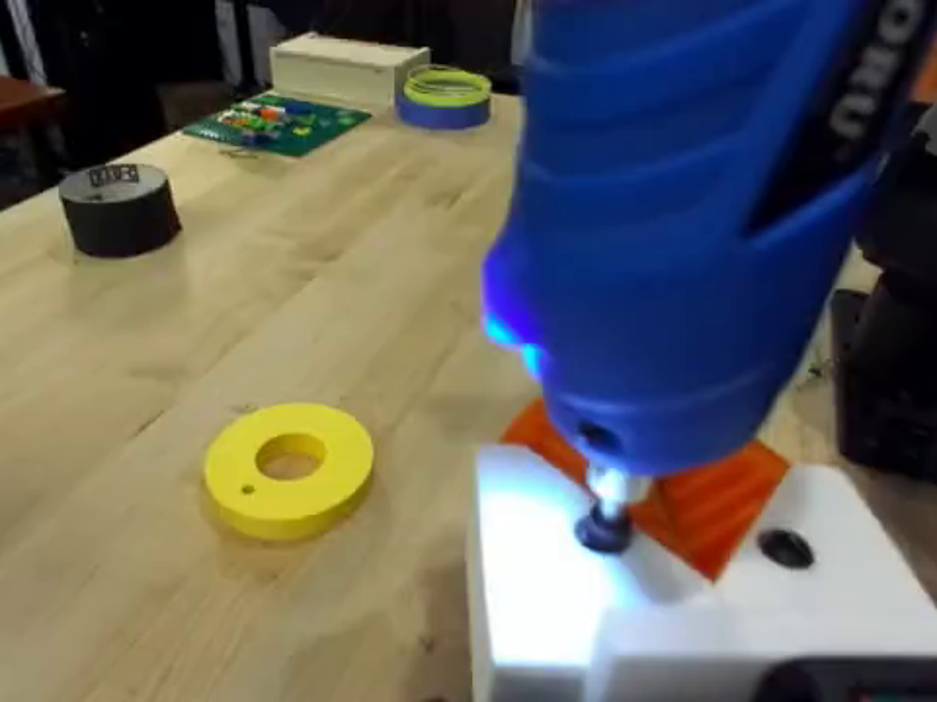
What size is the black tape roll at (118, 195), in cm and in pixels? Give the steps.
True size ≈ 8.2 cm
Opposite edges: (69, 223), (171, 197)
Size in the image = √((171 - 69)² + (223 - 197)²) = 105 px
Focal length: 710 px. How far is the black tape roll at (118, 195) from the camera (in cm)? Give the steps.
Depth = focal length × true size / size in the image = 710 × 8.2 / 105 = 55.4 cm
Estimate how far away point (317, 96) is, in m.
0.96
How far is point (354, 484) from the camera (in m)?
0.37
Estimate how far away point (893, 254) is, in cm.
39.0
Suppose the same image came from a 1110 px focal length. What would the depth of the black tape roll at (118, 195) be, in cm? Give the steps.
Depth = focal length × true size / size in the image = 1110 × 8.2 / 105 = 86.7 cm
